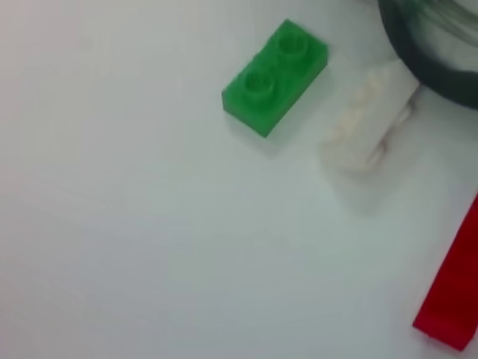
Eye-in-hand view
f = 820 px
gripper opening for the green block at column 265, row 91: 1.8 centimeters.
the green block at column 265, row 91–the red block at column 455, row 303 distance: 8.2 centimeters.
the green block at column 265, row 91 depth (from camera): 23.8 centimeters.
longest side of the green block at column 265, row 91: 3.2 centimeters.
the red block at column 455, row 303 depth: 22.3 centimeters.
